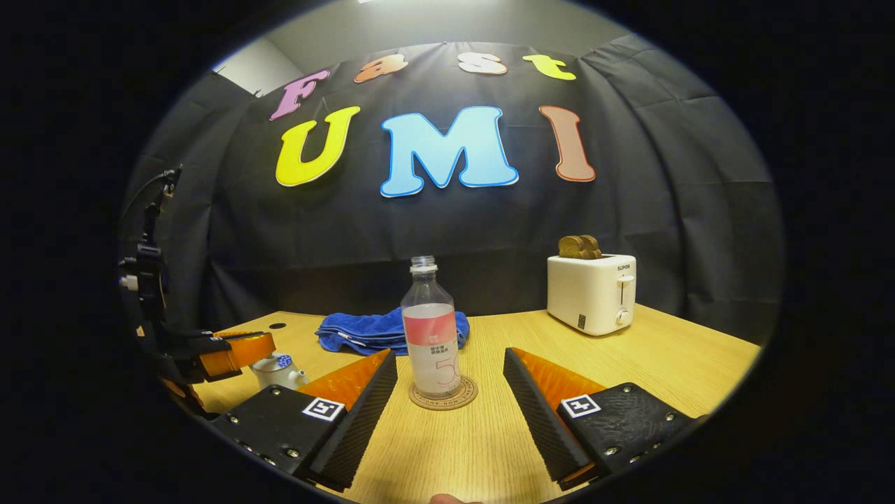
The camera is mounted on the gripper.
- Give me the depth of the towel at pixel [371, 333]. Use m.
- Around 0.398 meters.
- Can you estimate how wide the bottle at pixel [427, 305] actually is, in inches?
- Around 2.1 inches across.
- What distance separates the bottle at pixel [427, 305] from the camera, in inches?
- Approximately 8.8 inches.
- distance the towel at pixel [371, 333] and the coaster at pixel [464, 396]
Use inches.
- About 9.2 inches, straight-line.
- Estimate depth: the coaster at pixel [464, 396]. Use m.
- Looks like 0.242 meters.
